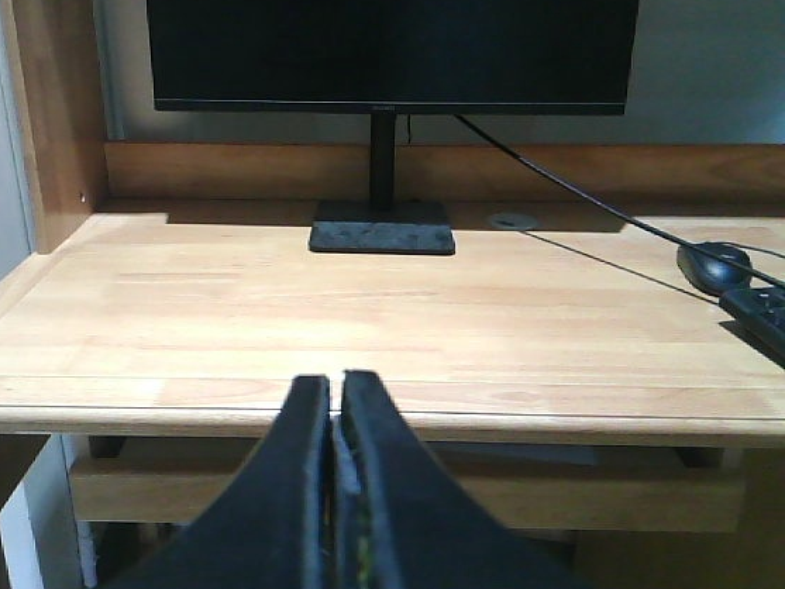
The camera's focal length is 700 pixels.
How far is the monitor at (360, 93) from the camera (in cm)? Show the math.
Actual size: about 53.2 cm
Edge pixels: (154, 93), (625, 93)
Size in pixels = 625 - 154 = 471 px
Distance from the camera = focal length * actual size / size in pixels = 700 * 53.2 / 471 = 79.1 cm
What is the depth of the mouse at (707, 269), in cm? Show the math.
Actual size: about 6.5 cm
Edge pixels: (681, 269), (742, 269)
Size in pixels = 742 - 681 = 61 px
Distance from the camera = focal length * actual size / size in pixels = 700 * 6.5 / 61 = 74.6 cm
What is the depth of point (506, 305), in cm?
69.0
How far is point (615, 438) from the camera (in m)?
0.52
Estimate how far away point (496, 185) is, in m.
1.00
